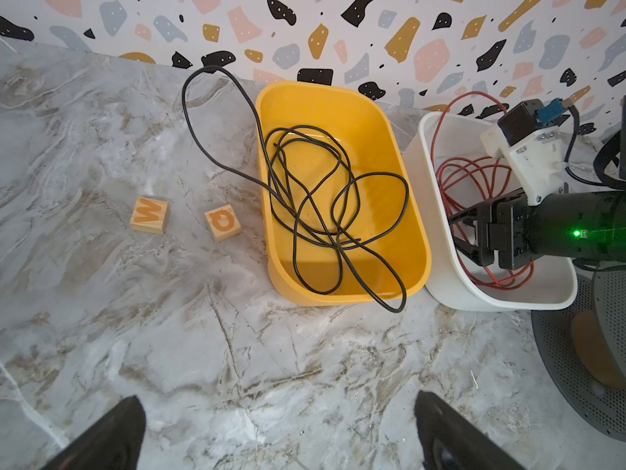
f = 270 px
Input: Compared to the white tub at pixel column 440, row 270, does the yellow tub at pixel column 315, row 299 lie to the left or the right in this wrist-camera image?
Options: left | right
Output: left
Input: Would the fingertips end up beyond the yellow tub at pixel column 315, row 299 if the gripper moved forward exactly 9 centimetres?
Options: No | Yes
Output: No
